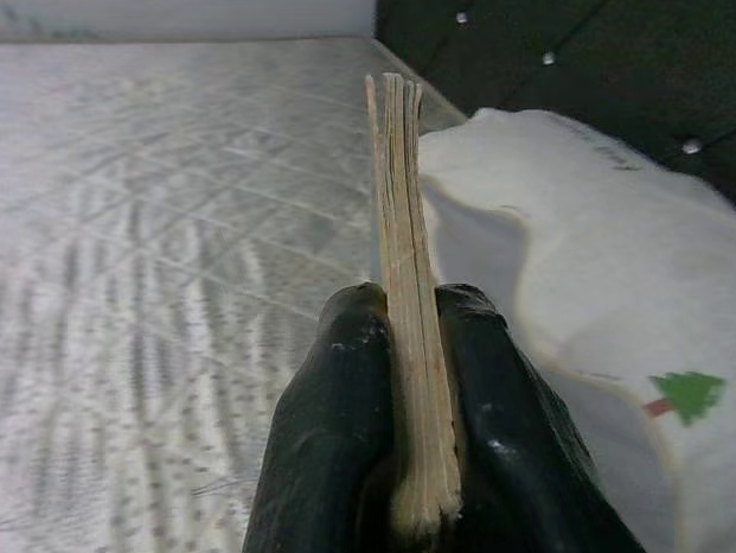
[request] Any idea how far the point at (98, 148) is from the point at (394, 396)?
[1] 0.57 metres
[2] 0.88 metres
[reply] 2
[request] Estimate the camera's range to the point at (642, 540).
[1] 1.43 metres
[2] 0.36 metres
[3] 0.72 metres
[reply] 2
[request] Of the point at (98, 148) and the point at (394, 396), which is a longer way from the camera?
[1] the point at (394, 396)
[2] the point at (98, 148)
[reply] 2
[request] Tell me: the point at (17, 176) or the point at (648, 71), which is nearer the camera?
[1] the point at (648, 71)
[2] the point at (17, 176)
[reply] 1
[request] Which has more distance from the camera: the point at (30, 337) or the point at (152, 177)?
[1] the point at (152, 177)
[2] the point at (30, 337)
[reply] 1
